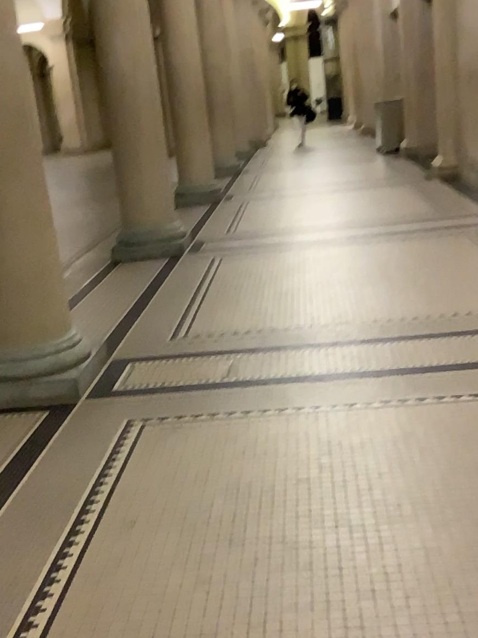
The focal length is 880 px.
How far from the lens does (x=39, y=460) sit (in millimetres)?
3679

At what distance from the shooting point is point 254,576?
2621 mm

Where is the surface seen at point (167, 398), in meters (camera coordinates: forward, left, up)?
(4.30, 0.35, -0.39)

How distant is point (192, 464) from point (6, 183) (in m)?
1.81

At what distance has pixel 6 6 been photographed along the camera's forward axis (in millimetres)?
4273

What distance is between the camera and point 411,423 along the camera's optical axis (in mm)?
3693

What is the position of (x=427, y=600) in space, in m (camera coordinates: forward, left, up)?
(2.39, -0.52, -0.78)

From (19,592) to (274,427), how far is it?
1.46 meters

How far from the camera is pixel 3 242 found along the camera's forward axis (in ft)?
14.5

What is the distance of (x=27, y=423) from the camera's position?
13.7 feet

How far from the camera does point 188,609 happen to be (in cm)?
248

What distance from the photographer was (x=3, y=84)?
14.1 feet

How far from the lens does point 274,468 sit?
3374 millimetres

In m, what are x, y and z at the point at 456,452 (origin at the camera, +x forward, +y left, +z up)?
(3.35, -0.84, -0.51)
